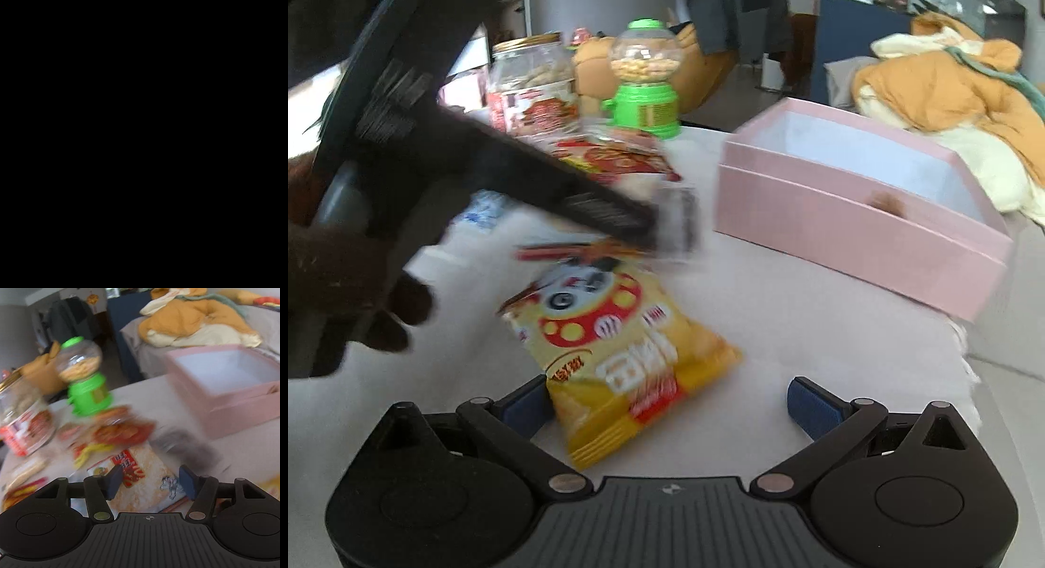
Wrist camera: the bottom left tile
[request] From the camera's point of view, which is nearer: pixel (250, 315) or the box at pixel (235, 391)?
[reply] the box at pixel (235, 391)
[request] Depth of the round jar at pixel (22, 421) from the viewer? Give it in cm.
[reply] 21.8 cm
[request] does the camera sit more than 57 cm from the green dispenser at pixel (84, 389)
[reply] no
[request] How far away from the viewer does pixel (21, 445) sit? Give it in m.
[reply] 0.231 m
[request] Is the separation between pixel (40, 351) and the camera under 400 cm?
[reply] yes
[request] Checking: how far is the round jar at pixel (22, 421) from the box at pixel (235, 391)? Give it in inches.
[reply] 12.4 in
